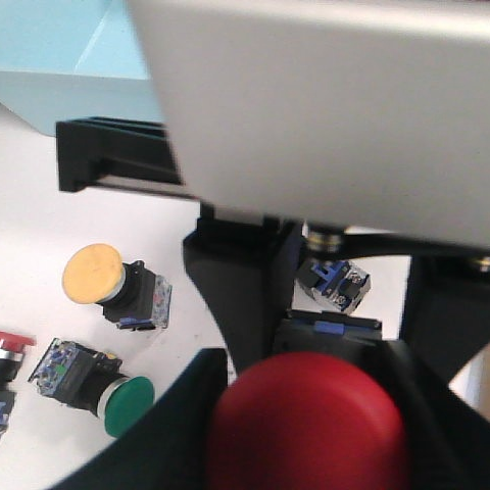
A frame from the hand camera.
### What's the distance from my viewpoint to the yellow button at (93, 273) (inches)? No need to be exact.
12in

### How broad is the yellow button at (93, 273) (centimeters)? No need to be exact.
4cm

